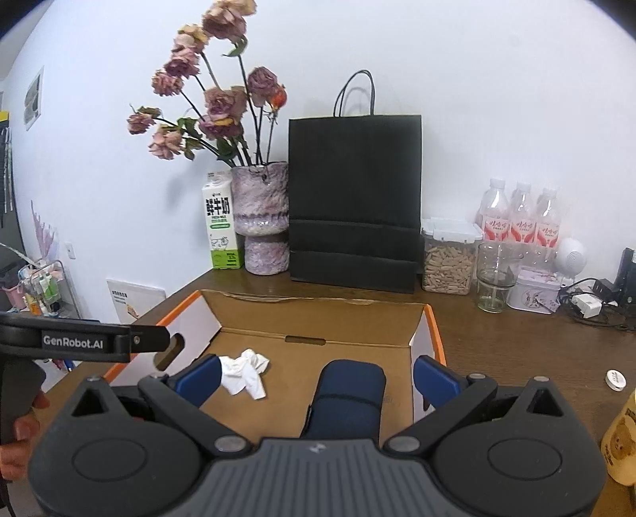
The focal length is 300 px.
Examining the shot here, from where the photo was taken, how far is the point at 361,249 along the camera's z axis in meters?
0.546

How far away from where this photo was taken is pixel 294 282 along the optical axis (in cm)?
61.2

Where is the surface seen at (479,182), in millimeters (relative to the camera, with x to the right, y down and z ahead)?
(329, -214, 514)

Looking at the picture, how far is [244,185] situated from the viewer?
0.556 meters

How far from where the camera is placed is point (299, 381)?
0.344m

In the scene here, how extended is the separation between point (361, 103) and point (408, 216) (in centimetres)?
27.0

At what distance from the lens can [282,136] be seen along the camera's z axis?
0.608m

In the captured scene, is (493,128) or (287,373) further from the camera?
(493,128)

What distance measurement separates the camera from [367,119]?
1.470 feet

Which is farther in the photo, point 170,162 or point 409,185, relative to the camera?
point 170,162

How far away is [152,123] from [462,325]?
0.748 metres

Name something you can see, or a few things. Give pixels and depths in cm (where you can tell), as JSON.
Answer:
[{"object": "white cap", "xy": [615, 380]}, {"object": "yellow bottle", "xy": [624, 438]}, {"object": "nut jar", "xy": [449, 259], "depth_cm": 50.0}, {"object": "dark blue case", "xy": [346, 398], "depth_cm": 27.4}, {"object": "glass", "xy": [495, 278]}, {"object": "tin", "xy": [537, 292], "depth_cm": 43.5}]

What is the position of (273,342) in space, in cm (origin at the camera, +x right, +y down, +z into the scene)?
(-6.5, 7.9, 41.8)

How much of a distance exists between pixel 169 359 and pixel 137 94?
887 mm

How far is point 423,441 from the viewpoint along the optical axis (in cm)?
5.7

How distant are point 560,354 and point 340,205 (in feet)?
1.510

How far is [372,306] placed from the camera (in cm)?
37.5

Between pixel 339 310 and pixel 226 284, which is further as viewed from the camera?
pixel 226 284
